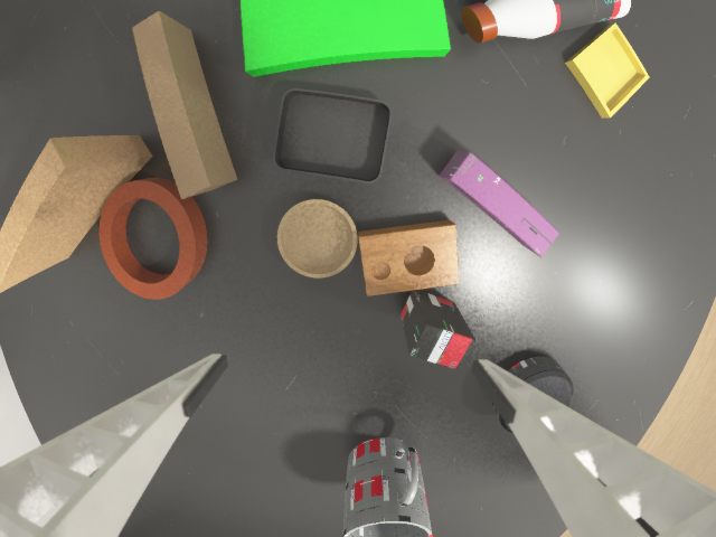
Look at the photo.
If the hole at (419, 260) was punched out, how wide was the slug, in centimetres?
2.5 cm
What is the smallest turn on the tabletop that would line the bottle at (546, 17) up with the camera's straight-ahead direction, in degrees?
62°
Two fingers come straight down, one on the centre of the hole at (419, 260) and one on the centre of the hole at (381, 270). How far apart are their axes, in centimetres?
3.1 cm
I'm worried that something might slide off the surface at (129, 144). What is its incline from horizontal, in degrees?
90°
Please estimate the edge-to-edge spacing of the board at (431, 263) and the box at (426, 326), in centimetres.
0.5 cm
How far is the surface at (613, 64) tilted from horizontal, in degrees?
0°
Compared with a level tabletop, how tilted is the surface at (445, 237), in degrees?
0°
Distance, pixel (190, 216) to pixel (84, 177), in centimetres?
9.3 cm
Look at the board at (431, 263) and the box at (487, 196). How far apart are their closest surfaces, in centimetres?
2.3 cm
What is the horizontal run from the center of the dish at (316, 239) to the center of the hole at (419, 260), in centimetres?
8.2 cm
